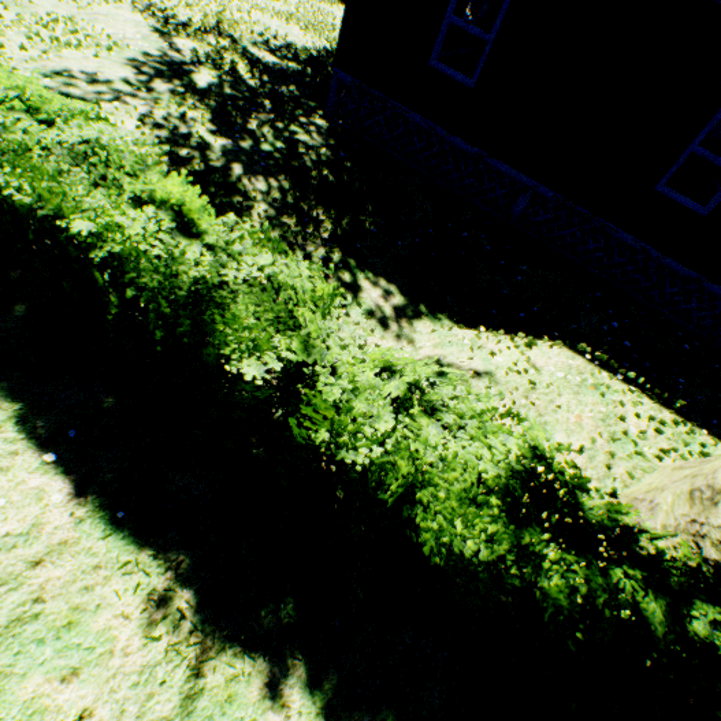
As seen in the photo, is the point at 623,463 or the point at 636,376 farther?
the point at 636,376

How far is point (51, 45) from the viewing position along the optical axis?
8836 millimetres

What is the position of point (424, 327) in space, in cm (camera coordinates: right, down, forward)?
(99, -48, 658)

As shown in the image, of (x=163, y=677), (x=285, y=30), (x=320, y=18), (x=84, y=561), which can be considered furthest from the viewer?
(x=320, y=18)

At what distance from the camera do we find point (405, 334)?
6.34 meters

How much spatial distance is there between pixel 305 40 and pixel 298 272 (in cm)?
1436

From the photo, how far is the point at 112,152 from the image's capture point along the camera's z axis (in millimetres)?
3926

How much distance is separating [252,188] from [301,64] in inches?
279

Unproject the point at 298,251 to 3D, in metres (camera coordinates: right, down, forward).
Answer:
(-0.93, -1.68, 6.91)

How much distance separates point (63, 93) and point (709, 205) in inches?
456

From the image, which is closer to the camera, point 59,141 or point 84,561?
point 84,561

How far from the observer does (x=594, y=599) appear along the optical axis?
2569 mm

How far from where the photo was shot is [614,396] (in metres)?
6.05

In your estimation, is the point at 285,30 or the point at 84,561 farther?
the point at 285,30

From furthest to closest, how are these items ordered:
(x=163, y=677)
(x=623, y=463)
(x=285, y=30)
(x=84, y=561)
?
(x=285, y=30)
(x=623, y=463)
(x=84, y=561)
(x=163, y=677)

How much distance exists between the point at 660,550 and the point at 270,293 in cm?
338

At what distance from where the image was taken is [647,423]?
231 inches

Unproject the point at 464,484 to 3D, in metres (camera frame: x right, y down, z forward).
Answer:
(0.70, 0.84, 2.87)

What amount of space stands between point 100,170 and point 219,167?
4.47 meters

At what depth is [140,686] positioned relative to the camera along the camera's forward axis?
293cm

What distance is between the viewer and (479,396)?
3342 mm

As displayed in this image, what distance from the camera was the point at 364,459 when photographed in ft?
9.51

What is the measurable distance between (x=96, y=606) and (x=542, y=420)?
478 centimetres
